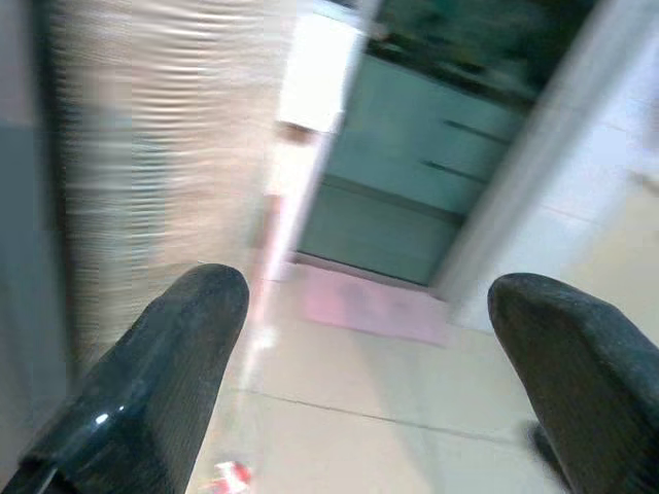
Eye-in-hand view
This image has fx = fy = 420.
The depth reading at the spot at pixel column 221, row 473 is 855 mm.
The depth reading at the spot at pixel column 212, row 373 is 80 mm.
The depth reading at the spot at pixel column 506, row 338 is 94 mm.
